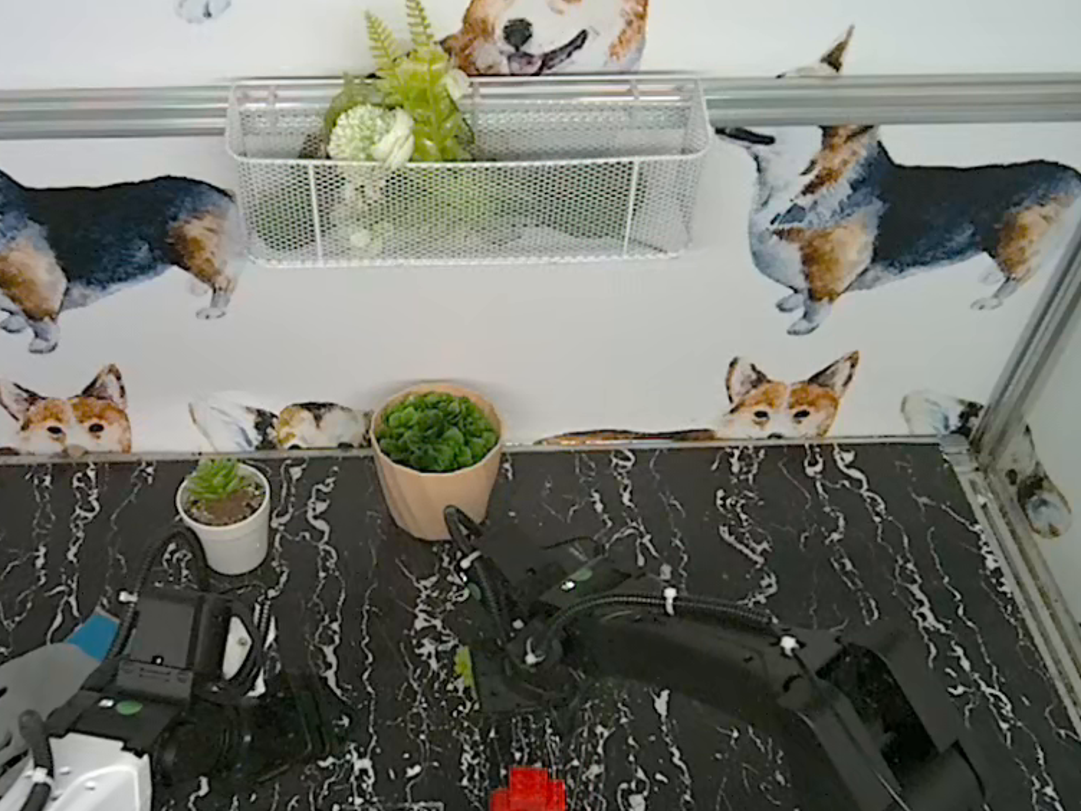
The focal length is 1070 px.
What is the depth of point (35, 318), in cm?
114.5
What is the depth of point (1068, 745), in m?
0.998
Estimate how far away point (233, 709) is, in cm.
75.5
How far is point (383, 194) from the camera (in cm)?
88.5
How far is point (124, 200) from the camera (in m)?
1.025
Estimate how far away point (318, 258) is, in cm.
92.8
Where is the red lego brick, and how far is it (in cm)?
(532, 800), 91.2 cm
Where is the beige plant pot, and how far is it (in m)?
(436, 445), 1.092 m
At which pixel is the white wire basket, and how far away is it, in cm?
(331, 170), 86.0 cm
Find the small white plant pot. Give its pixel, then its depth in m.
(229, 501), 1.092 m
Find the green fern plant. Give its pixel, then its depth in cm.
(410, 105), 84.2 cm
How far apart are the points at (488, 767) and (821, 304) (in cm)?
61.4
